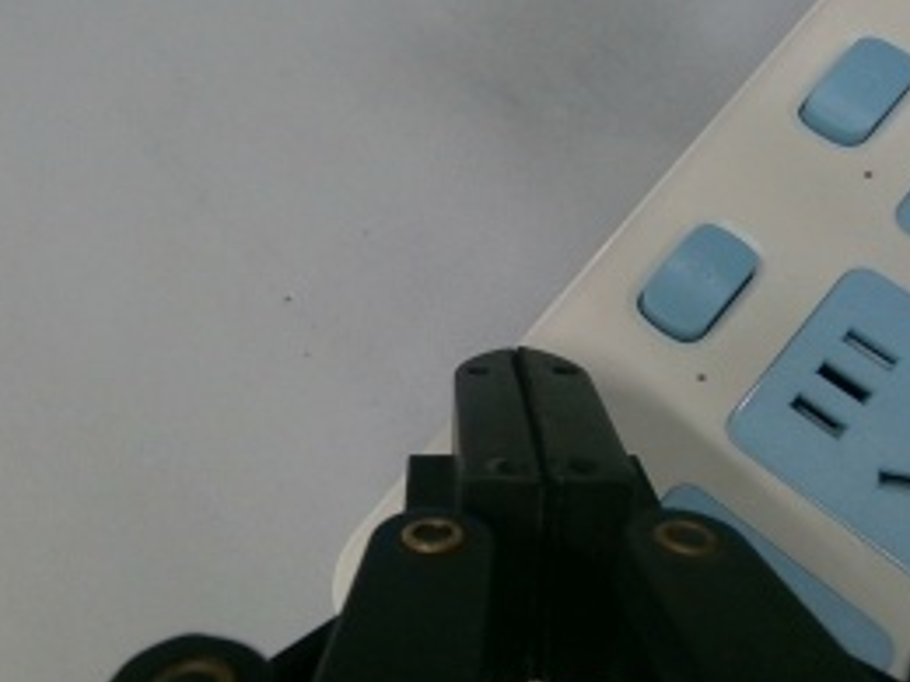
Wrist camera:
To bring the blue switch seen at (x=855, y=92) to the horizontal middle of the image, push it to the left.
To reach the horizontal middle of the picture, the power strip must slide left.
